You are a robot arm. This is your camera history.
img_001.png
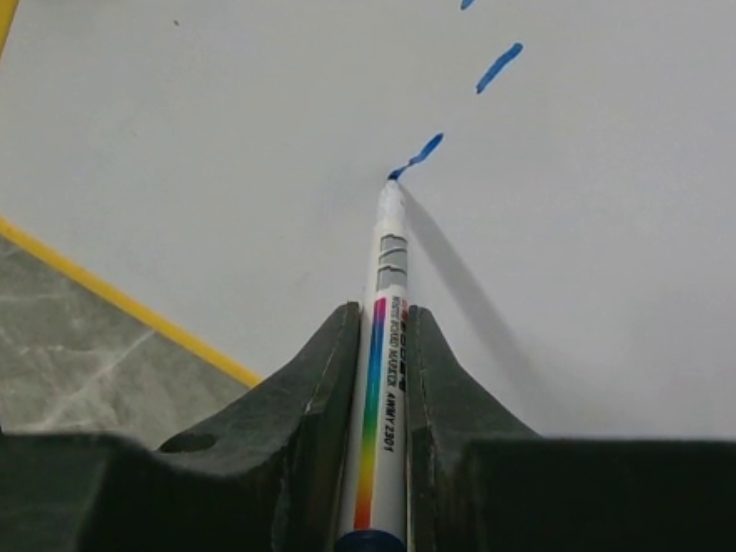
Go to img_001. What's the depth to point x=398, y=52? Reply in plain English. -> Looking through the camera, point x=398, y=52 is about 17.8 cm away.
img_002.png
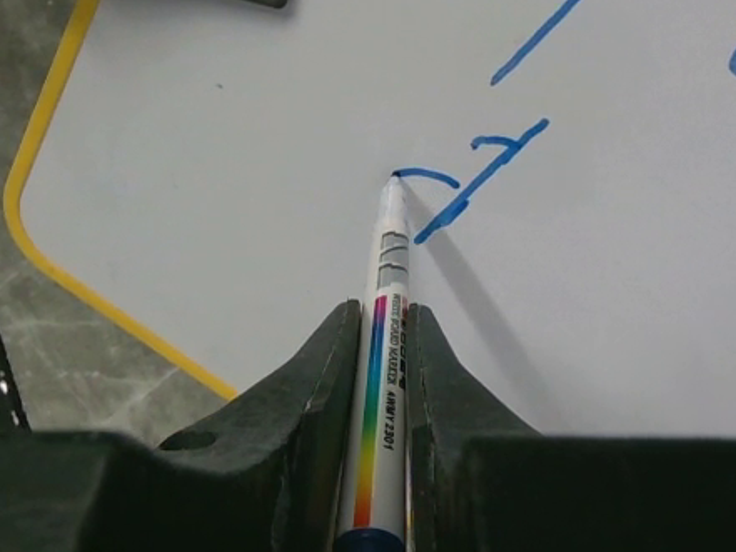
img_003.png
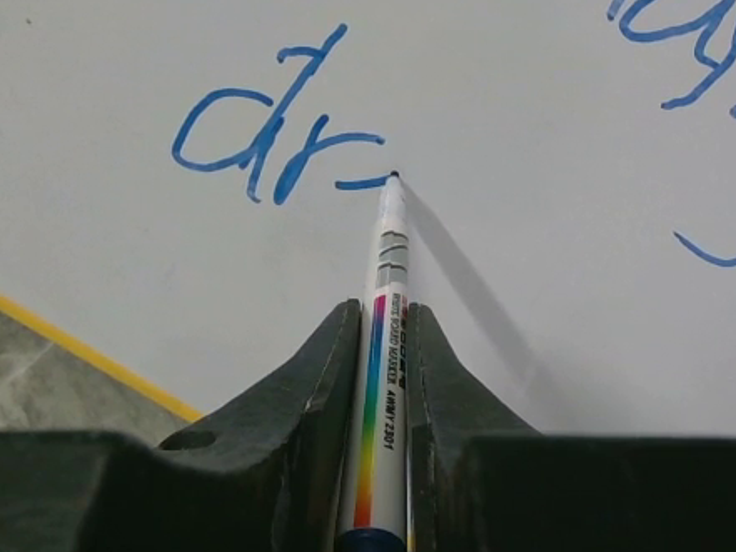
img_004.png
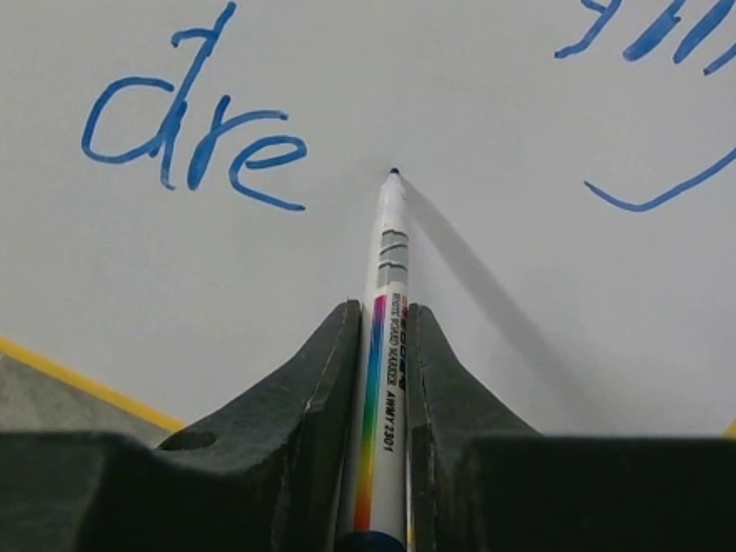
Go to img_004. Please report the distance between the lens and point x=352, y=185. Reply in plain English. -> The depth of point x=352, y=185 is 20.8 cm.
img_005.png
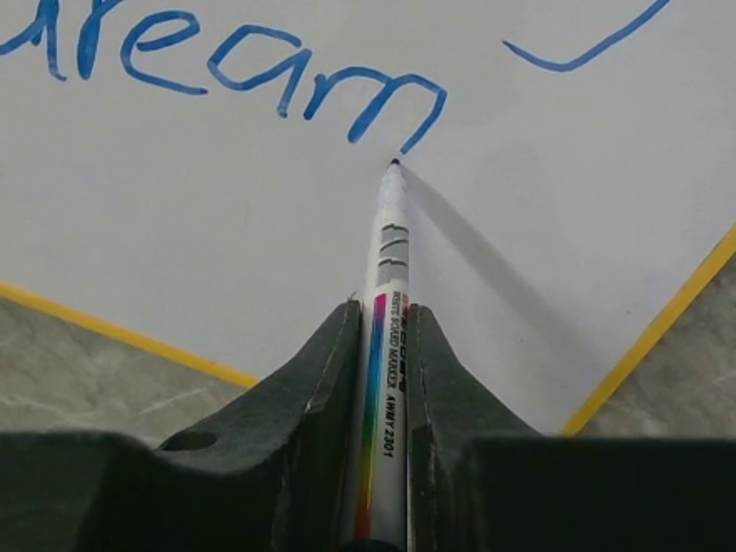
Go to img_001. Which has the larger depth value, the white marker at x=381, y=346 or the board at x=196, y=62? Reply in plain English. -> Comparing how far the white marker at x=381, y=346 and the board at x=196, y=62 are from the camera, the farther is the board.
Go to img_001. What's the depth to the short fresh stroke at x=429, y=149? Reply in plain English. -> The distance between the lens and the short fresh stroke at x=429, y=149 is 19.1 cm.
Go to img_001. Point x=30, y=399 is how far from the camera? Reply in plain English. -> Relative to the camera, point x=30, y=399 sits at a depth of 31.0 cm.
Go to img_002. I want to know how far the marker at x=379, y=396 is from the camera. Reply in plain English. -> The range from the camera to the marker at x=379, y=396 is 11.6 cm.
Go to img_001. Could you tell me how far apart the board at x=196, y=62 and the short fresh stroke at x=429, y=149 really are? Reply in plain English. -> The straight-line distance between the board at x=196, y=62 and the short fresh stroke at x=429, y=149 is 7.4 cm.
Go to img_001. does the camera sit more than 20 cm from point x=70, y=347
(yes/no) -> Yes.
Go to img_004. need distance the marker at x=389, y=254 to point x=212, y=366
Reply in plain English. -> The straight-line distance between the marker at x=389, y=254 and point x=212, y=366 is 11.4 cm.
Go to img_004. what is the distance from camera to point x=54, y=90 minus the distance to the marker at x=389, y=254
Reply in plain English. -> With the marker at x=389, y=254 set to zero depth, point x=54, y=90 sits at 5.1 cm.
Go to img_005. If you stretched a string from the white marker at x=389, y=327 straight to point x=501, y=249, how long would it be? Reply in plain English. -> Measured in 3D, the distance from the white marker at x=389, y=327 to point x=501, y=249 is 9.3 cm.
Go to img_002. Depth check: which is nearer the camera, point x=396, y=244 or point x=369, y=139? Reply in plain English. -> When point x=396, y=244 and point x=369, y=139 are compared by distance to the camera, the closer is point x=396, y=244.
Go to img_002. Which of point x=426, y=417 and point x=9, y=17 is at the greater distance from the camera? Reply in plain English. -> Given point x=426, y=417 and point x=9, y=17, the farther one from the lens is point x=9, y=17.
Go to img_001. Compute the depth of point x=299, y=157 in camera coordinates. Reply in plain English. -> The camera is separated from point x=299, y=157 by 20.2 cm.
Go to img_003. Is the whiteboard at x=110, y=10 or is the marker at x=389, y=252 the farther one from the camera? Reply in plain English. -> Of the whiteboard at x=110, y=10 and the marker at x=389, y=252, the one farther from the camera is the whiteboard.
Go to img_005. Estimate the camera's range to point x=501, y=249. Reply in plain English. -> Point x=501, y=249 is at a depth of 21.5 cm.
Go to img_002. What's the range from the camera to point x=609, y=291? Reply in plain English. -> The distance between the lens and point x=609, y=291 is 19.6 cm.
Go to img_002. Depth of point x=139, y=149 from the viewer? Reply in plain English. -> The distance from the camera to point x=139, y=149 is 22.1 cm.
